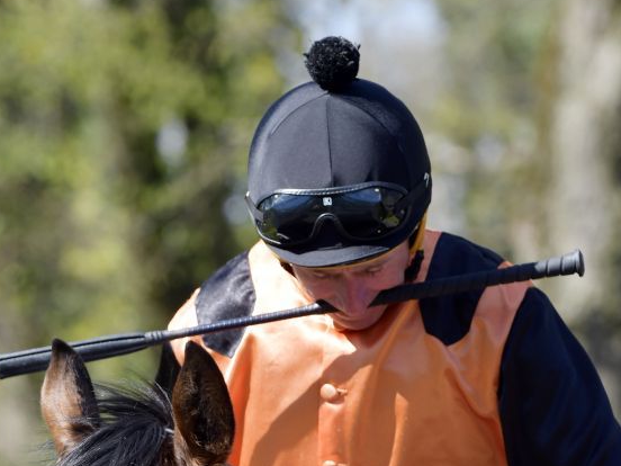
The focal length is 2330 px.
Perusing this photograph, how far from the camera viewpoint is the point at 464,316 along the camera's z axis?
556 cm

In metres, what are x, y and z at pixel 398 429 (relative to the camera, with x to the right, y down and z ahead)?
(0.21, 0.46, 5.48)

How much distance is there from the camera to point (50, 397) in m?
5.04

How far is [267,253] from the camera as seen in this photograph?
6.05 m

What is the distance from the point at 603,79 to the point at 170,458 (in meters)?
10.4

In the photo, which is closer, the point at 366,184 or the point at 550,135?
the point at 366,184

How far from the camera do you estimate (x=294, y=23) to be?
22922 mm

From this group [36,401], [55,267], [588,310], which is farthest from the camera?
[55,267]

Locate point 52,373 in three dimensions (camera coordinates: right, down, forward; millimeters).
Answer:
(-566, 307, 5107)

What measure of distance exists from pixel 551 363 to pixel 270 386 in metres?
0.75

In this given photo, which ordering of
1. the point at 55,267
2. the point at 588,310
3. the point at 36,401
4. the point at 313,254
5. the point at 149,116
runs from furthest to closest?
the point at 55,267 > the point at 149,116 > the point at 588,310 > the point at 36,401 > the point at 313,254

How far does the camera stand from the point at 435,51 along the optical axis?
52.5 metres

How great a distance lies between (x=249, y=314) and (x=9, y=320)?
862 inches

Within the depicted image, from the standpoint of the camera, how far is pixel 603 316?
14.9 meters

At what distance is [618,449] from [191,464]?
3.93ft

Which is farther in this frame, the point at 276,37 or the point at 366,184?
the point at 276,37

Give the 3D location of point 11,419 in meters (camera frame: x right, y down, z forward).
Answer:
(-3.78, 2.36, 29.49)

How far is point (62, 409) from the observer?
500cm

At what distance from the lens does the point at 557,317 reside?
558cm

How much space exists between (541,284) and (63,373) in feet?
33.3

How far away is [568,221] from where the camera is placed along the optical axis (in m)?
15.1

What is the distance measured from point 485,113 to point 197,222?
18.8 metres

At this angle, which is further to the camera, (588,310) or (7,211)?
(7,211)
